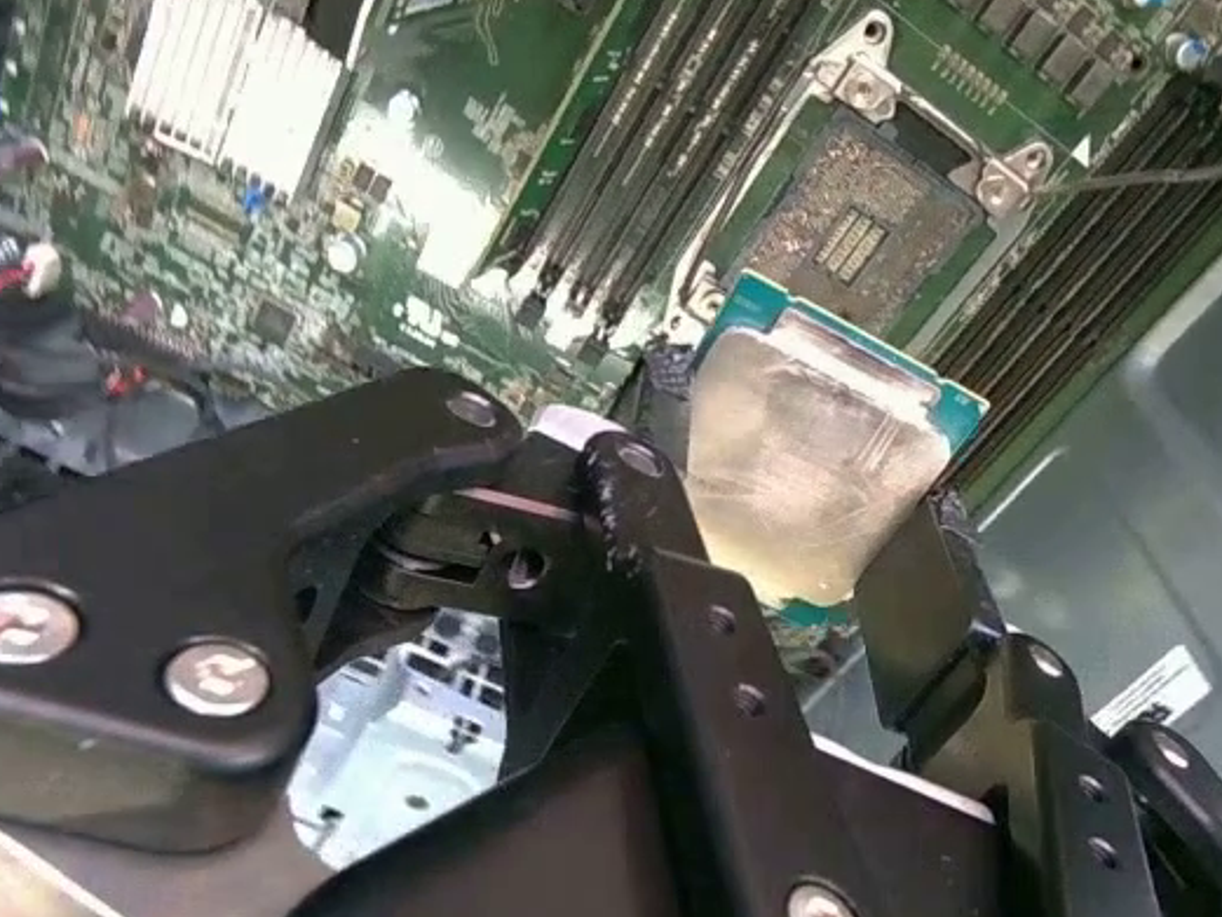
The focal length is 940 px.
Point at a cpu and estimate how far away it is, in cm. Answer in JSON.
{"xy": [817, 439], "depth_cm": 14.3}
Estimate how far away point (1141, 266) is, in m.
0.267
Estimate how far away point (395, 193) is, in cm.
25.7
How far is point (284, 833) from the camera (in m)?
0.064
